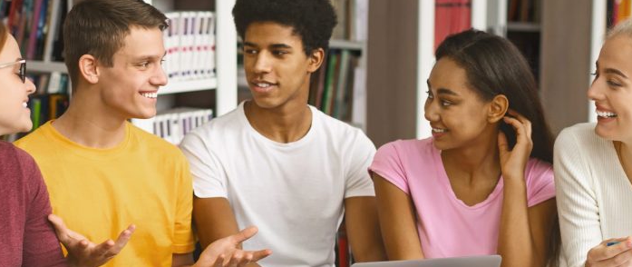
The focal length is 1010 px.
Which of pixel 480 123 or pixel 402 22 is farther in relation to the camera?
pixel 402 22

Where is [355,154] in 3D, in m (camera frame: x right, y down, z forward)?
(0.10, 0.05, 2.44)

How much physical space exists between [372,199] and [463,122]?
0.35 metres

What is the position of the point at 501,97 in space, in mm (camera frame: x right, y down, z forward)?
(404, -78, 2199)

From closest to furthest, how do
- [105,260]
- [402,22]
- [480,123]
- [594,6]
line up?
[105,260]
[480,123]
[402,22]
[594,6]

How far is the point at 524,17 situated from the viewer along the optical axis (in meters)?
6.19

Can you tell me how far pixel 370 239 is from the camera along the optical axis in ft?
7.75

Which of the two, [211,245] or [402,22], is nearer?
[211,245]

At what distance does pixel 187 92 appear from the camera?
376 cm

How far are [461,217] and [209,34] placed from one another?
1773 mm

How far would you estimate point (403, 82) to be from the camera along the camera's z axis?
15.0 ft

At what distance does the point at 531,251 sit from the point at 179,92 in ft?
6.15

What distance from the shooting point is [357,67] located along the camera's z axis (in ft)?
15.6

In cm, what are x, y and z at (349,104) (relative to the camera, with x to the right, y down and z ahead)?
(16, -14, 485)

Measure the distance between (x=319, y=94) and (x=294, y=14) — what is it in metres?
2.50

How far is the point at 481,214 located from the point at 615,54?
0.45m

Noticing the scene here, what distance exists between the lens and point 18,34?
13.3 ft

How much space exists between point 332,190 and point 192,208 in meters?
0.36

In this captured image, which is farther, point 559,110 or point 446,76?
point 559,110

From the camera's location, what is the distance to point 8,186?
1.71 metres

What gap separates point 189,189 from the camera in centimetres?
217

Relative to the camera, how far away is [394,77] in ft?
15.1

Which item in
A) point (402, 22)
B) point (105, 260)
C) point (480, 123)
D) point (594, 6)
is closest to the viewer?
point (105, 260)
